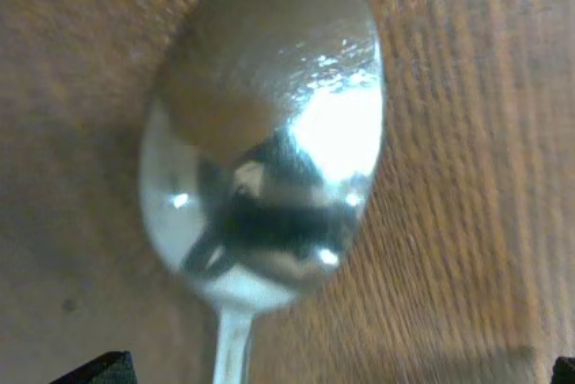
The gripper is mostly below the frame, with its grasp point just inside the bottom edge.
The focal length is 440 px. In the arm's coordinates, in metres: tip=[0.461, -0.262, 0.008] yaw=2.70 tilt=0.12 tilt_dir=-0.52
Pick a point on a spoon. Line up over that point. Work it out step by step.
Spoon: pixel (263, 136)
Where the gripper would land: (344, 338)
Offset right in the image ≈ -0.017 m
Offset up in the image ≈ 0.050 m
Image right, in the arm's axes = (cos(yaw), sin(yaw)) = (cos(2.70), sin(2.70)) = (-0.904, 0.427)
Image up, in the arm's axes = (-sin(yaw), cos(yaw)) = (-0.427, -0.904)
Move = offset right × image right + offset up × image up = -0.017 × (-0.904, 0.427) + 0.050 × (-0.427, -0.904) = (-0.006, -0.052) m
Goal = tip + move = (0.461, -0.262) + (-0.006, -0.052) = (0.455, -0.314) m
Distance to move = √((-0.006)² + (-0.052)²) = 0.052 m
Lined up before moving (within 0.02 m)? 0.052 ≥ 0.02, so no
